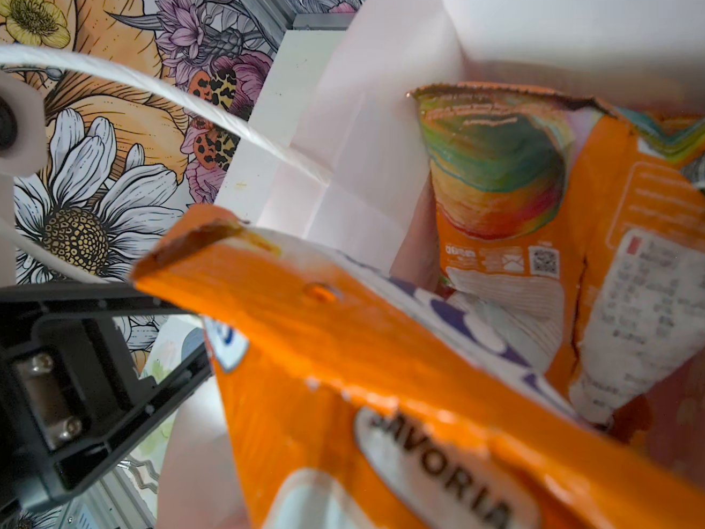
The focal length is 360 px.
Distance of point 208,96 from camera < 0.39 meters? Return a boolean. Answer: False
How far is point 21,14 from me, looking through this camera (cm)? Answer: 44.0 centimeters.
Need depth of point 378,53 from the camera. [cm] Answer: 12.6 centimeters.
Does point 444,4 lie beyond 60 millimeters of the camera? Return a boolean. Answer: True
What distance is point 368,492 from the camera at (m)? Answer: 0.055 meters.
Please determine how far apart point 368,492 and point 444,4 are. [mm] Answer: 141 millimeters.
